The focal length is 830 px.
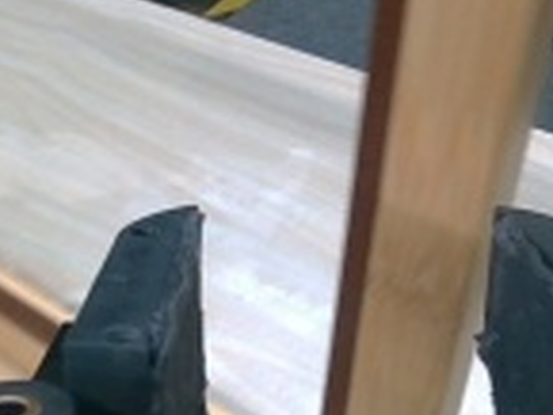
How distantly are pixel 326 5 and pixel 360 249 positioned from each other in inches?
1.59

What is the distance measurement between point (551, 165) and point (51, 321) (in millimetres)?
237

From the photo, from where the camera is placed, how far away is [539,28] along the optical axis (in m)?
0.110

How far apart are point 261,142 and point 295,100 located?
1.3 cm

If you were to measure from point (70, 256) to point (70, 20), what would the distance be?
64 mm

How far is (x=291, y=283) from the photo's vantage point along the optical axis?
6.58 inches

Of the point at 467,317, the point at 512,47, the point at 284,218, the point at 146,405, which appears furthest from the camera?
the point at 284,218

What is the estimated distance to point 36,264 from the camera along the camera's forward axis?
0.224m

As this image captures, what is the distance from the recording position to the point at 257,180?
0.527 feet

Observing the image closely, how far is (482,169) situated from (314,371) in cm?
7.3

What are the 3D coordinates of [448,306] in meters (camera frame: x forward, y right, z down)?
(0.133, 0.028, 0.016)

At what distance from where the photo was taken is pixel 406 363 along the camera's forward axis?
0.145m

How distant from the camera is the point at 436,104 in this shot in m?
0.119

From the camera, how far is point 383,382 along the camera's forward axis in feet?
0.492

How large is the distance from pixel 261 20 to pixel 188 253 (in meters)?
0.063

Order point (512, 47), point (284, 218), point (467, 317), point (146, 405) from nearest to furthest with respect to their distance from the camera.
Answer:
point (146, 405), point (512, 47), point (467, 317), point (284, 218)

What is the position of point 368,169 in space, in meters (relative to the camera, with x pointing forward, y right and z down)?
(0.132, 0.015, -0.006)

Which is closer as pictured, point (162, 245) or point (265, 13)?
point (162, 245)

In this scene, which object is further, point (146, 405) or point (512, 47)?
point (512, 47)

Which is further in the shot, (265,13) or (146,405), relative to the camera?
(265,13)

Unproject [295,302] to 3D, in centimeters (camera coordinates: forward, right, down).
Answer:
(16.9, 0.4, 2.0)

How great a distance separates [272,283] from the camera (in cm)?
17.0

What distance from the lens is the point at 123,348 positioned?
0.072 metres
